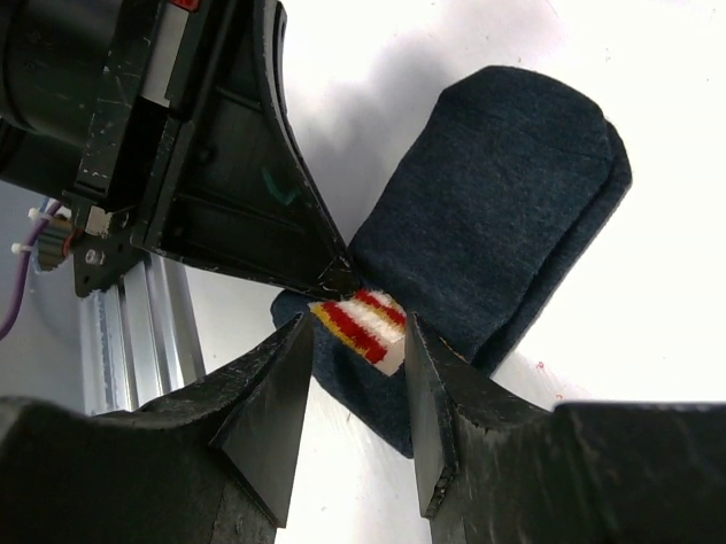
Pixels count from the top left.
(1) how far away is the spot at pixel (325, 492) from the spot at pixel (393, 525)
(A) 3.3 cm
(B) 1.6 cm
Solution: A
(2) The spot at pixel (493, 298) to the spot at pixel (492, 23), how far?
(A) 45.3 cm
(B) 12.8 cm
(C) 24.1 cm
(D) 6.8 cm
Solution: B
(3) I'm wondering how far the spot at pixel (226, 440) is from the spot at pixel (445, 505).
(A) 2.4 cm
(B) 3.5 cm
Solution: B
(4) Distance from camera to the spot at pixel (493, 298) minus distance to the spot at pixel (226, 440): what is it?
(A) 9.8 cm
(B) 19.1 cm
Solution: A
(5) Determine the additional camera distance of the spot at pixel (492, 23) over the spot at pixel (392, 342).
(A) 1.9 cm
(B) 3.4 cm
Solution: B
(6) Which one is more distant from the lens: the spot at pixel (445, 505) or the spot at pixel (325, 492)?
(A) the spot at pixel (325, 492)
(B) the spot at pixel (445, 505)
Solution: A
